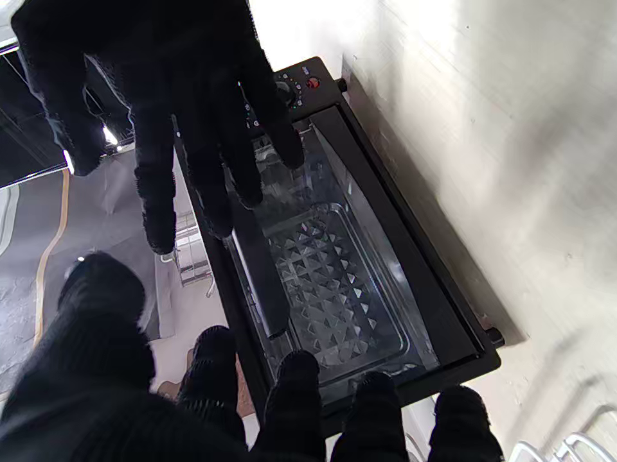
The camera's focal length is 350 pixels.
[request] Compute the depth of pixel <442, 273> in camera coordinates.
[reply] Around 27.8 centimetres.
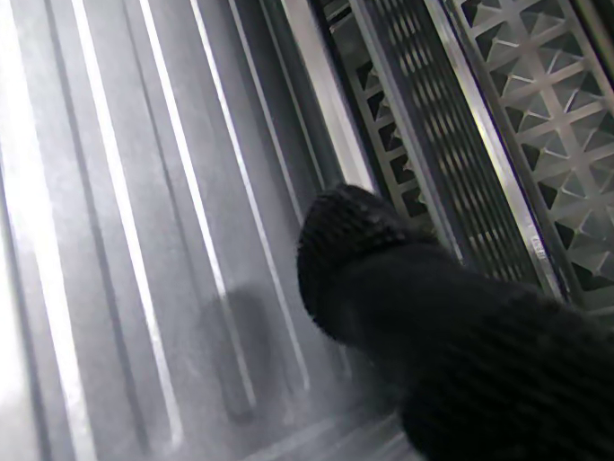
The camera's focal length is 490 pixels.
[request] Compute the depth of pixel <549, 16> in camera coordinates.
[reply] Around 27.0 centimetres.
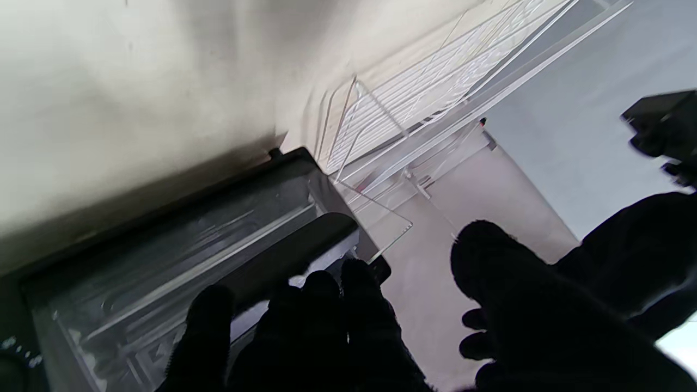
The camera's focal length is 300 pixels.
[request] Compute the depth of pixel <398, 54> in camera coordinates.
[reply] Around 33.1 centimetres.
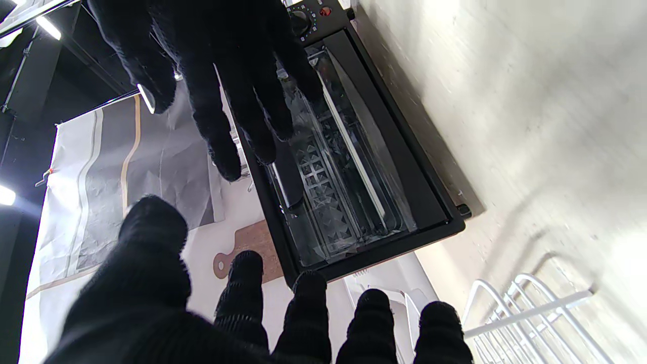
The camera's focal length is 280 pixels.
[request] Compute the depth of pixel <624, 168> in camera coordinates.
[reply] Around 12.7 centimetres.
